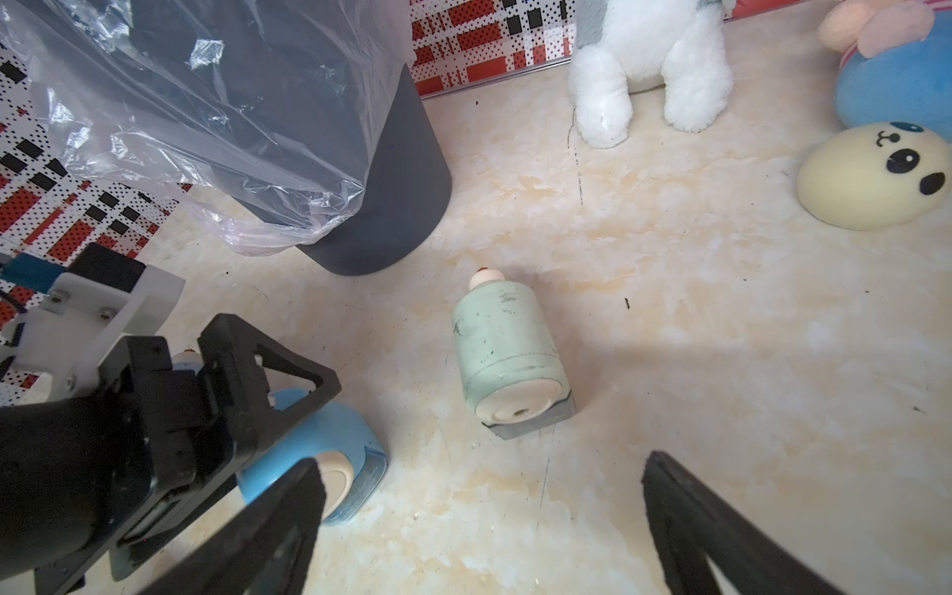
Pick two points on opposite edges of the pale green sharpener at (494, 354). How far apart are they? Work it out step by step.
True span ~ 5.2 cm
Edge pixels: (459, 367), (550, 334)
Apparent span = sqrt((550 - 459)**2 + (367 - 334)**2) = 97 px
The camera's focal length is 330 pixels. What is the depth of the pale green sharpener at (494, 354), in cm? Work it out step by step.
Distance from the camera = focal length * true span / apparent span = 330 * 5.2 / 97 = 17.7 cm
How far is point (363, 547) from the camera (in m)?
0.230
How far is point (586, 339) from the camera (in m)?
0.253
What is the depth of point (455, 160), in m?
0.424
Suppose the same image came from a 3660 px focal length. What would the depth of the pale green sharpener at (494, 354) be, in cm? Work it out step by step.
Distance from the camera = focal length * true span / apparent span = 3660 * 5.2 / 97 = 196.2 cm
